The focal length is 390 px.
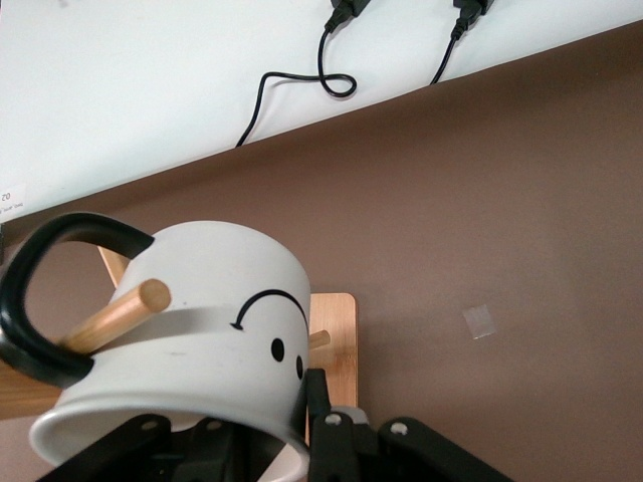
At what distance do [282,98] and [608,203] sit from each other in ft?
1.32

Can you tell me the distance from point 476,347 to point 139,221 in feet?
1.49

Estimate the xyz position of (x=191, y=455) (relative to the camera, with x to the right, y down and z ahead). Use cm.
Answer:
(-3.4, 5.3, 9.8)

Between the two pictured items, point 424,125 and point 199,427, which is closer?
point 199,427

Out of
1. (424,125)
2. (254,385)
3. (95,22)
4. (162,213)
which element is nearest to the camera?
(254,385)

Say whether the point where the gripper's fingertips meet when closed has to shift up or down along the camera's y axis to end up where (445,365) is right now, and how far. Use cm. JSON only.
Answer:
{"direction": "down", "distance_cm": 5.8}

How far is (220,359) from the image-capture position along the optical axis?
139 mm

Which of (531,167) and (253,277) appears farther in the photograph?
(531,167)

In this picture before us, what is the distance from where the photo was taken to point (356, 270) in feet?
1.44

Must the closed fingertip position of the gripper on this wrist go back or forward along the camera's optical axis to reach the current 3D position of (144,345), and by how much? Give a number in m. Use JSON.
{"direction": "back", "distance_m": 0.027}

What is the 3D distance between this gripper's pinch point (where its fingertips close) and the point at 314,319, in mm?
263

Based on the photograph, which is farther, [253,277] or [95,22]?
[95,22]

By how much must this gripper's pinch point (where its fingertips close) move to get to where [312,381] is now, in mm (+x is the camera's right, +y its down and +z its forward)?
(6, -11, -16)

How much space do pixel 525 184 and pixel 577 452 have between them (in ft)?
0.86

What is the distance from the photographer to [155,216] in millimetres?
529

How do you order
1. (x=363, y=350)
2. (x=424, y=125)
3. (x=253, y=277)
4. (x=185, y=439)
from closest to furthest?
(x=185, y=439)
(x=253, y=277)
(x=363, y=350)
(x=424, y=125)

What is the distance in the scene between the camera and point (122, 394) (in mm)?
123

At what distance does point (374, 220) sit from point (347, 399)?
0.643ft

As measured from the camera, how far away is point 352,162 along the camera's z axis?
0.47m

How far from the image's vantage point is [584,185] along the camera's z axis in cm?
40.2

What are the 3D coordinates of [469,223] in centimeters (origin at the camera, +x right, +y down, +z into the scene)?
(15.7, -2.4, 42.1)

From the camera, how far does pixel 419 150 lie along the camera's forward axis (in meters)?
0.46

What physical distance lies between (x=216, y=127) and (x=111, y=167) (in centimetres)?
17.6

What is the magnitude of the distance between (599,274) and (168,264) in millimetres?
397

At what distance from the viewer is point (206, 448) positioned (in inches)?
3.88

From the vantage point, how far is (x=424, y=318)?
0.41 meters

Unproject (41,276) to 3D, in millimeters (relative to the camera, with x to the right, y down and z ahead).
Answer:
(-405, 45, 552)
